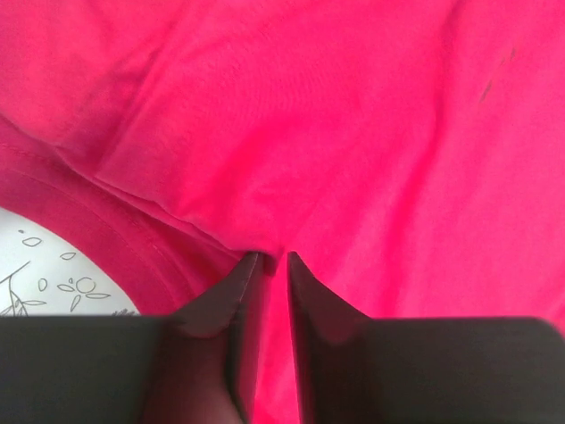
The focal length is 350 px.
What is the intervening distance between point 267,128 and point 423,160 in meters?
0.080

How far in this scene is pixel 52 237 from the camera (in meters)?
0.149

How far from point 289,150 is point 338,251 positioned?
0.053m

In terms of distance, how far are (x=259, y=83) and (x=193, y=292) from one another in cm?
9.6

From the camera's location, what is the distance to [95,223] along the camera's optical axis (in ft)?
0.511

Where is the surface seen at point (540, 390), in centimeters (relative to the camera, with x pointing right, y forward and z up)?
(2.2, 3.0, -1.5)

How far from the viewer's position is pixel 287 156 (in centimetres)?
15.5

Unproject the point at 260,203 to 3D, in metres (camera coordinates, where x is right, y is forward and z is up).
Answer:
(-0.010, 0.152, 0.003)

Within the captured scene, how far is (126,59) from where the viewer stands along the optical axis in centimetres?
13.3

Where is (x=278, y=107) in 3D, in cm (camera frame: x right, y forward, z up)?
(-0.2, 14.7, 4.4)

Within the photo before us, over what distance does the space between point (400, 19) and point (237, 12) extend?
70 millimetres

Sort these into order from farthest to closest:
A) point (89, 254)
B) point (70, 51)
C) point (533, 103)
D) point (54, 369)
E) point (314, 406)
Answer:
point (533, 103) > point (89, 254) > point (70, 51) > point (314, 406) > point (54, 369)

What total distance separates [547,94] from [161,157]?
0.619 ft

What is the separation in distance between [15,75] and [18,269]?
8.1cm

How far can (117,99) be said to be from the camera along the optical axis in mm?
137

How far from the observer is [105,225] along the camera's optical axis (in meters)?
0.156

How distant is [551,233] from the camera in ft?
0.658

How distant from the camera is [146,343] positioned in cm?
3.2

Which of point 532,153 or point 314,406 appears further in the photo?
point 532,153

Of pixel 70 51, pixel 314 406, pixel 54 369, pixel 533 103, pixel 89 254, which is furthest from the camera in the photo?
pixel 533 103

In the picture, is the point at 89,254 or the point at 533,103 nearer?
the point at 89,254

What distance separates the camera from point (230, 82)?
0.140m

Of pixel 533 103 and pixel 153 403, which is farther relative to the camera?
pixel 533 103
